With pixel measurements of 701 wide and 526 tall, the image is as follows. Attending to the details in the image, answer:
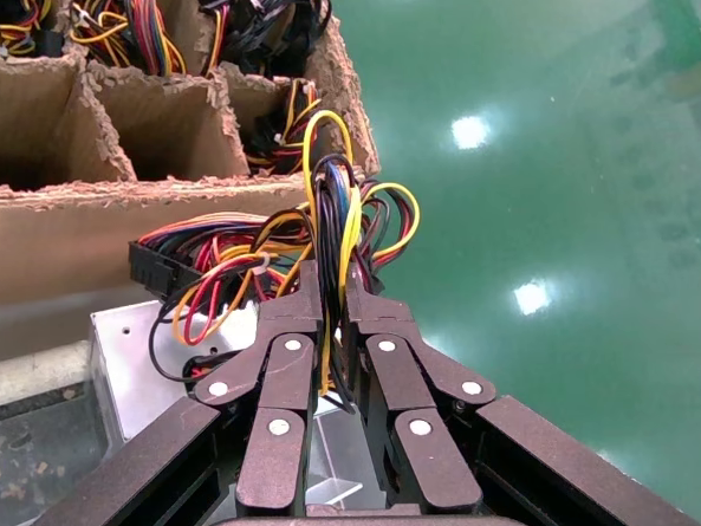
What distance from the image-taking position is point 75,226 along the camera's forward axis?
0.278 meters

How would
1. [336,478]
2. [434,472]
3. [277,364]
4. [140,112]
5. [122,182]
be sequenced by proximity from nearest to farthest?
[434,472] < [277,364] < [122,182] < [140,112] < [336,478]

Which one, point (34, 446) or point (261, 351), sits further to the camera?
point (34, 446)

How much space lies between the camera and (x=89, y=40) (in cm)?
30.5

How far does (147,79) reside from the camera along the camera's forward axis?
0.328 meters

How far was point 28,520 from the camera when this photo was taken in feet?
1.155

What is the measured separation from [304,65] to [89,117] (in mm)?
183

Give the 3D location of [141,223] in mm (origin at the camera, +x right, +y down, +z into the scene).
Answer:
(-128, -24, 304)

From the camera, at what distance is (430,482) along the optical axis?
0.258ft

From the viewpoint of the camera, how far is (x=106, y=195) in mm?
271

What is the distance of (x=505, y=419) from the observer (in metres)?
0.094

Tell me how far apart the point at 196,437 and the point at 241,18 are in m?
0.333

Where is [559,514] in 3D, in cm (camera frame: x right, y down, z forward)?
(3.4, 4.1, 8.6)

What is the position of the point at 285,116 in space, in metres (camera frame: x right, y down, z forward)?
(-0.052, -0.116, 0.407)

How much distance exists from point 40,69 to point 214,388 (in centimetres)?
28.2

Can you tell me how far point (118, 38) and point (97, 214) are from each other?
0.397ft

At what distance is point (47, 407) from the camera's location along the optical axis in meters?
0.379

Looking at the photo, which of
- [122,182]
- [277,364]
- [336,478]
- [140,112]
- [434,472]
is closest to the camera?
[434,472]

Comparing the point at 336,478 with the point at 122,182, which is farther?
the point at 336,478

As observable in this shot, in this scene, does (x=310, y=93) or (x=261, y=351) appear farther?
(x=310, y=93)

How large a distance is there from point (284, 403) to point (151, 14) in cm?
28.9

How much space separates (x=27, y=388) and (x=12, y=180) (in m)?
0.183

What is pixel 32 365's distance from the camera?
1.027 ft
